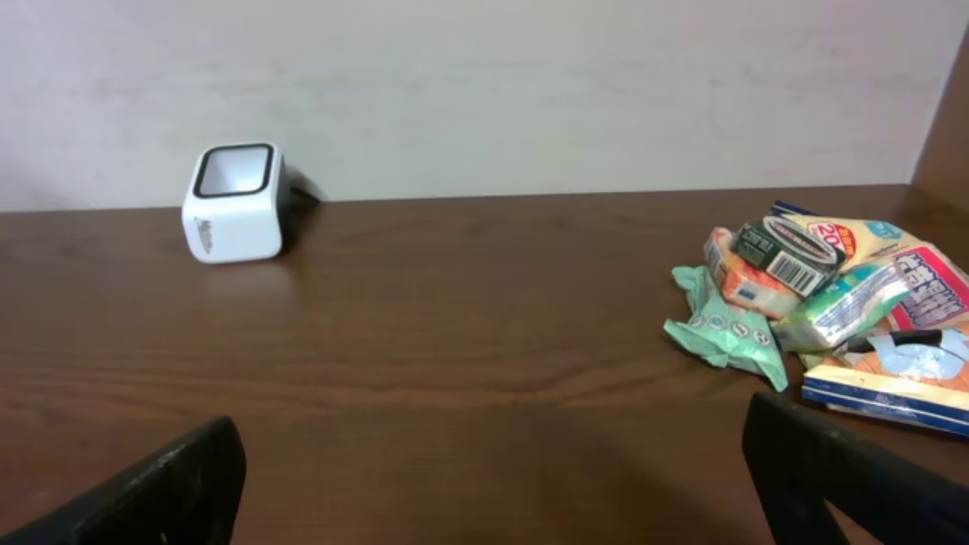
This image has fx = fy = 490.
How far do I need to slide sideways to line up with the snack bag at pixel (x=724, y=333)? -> Right: 16.7 centimeters.
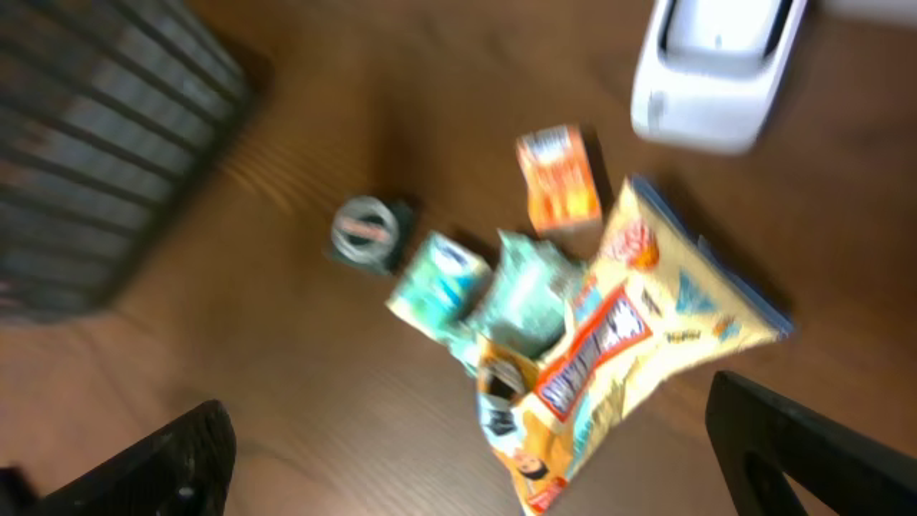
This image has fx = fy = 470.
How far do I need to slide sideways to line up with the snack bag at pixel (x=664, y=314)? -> Right: 12.5 centimeters.
